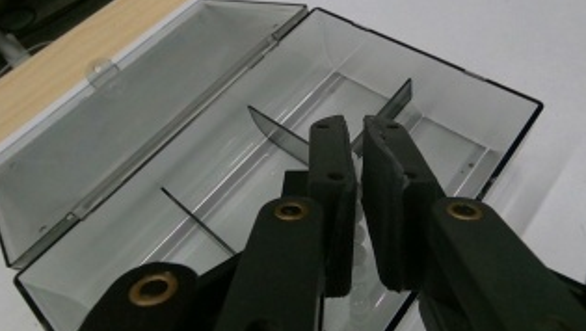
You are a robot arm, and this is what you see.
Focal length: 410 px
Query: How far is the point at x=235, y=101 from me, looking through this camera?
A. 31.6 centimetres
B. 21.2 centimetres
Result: B.
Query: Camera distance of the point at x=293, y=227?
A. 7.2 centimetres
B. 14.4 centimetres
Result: A.
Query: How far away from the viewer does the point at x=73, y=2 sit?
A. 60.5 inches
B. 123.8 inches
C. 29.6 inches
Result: A.
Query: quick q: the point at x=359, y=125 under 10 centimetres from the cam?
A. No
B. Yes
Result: A.
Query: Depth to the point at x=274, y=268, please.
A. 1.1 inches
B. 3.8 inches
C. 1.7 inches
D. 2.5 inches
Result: D.
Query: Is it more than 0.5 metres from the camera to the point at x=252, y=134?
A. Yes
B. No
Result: B.
